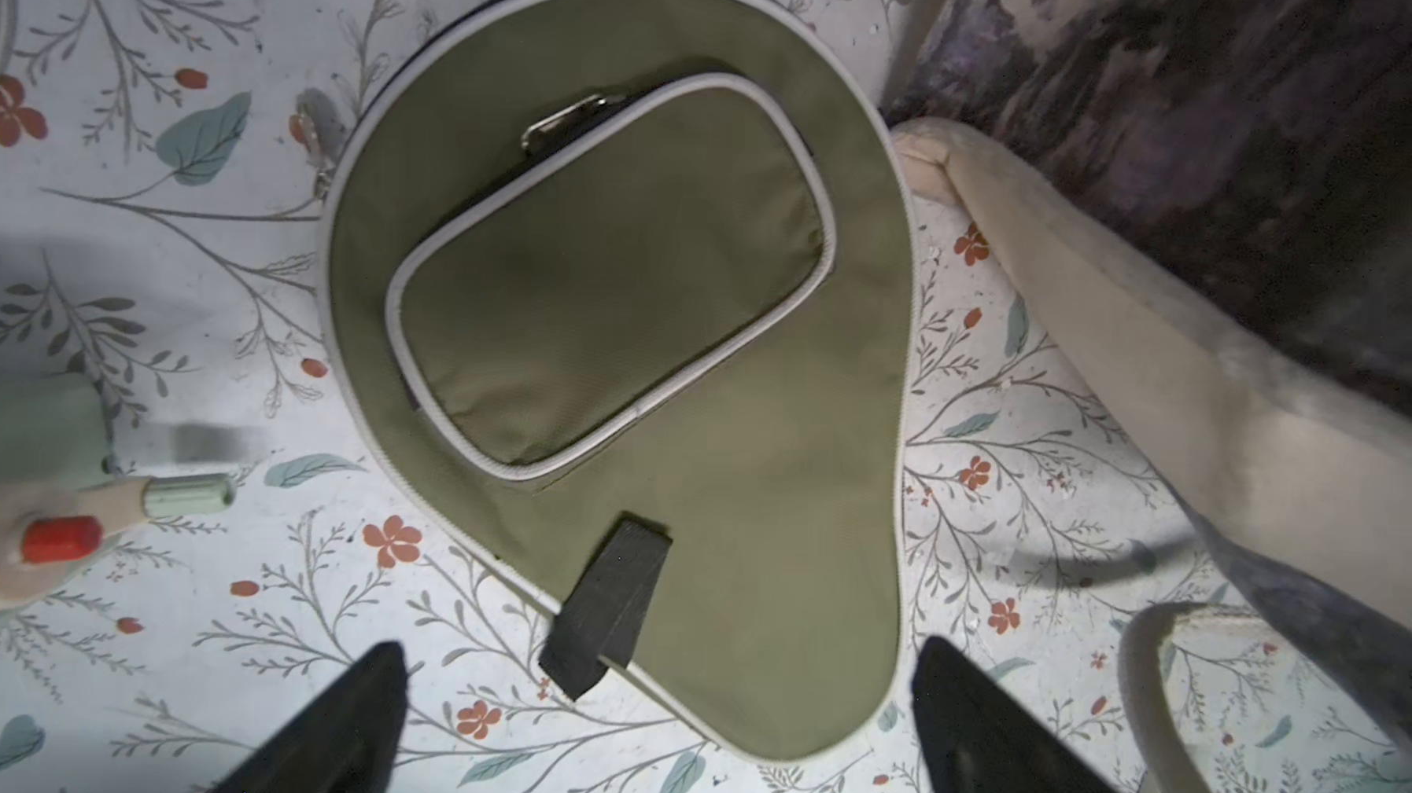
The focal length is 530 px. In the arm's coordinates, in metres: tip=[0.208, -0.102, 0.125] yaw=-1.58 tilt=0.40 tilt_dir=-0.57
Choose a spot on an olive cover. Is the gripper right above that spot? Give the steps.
Olive cover: at (758, 551)
Spot straight below the gripper: (596, 474)
Gap right in the image ≈ 0.062 m
Gap up in the image ≈ -0.032 m
Image right, in the arm's axes = (cos(yaw), sin(yaw)) = (cos(-1.58), sin(-1.58)) = (-0.009, -1.000)
Image up, in the arm's axes = (-sin(yaw), cos(yaw)) = (1.000, -0.009)
Move = gap right × image right + gap up × image up = 0.062 × (-0.009, -1.000) + (-0.032) × (1.000, -0.009) = (-0.033, -0.062) m
New position = tip + move = (0.208, -0.102) + (-0.033, -0.062) = (0.175, -0.164) m
Distance to move = √((-0.033)² + (-0.062)²) = 0.070 m
Lined up (within 0.02 m)? 0.070 ≥ 0.02, so no
